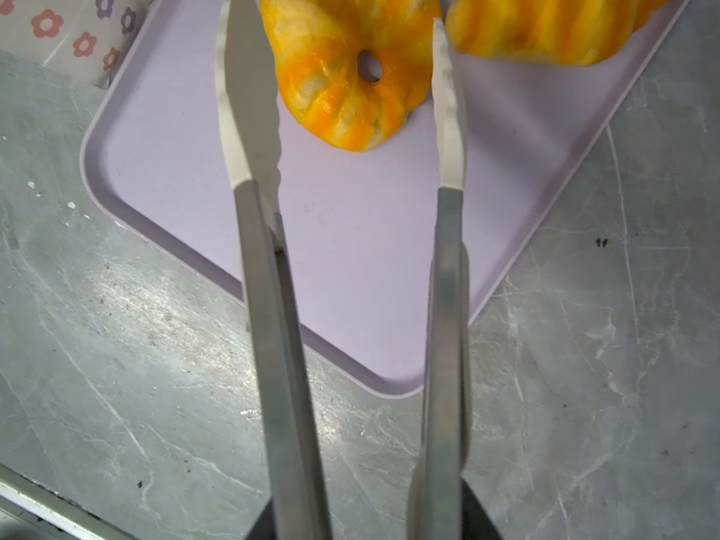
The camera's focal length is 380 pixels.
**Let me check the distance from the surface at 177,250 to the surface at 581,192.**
28.1 cm

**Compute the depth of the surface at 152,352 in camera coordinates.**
27.4 cm

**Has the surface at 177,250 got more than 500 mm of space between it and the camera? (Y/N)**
N

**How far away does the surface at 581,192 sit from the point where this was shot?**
26.9 cm

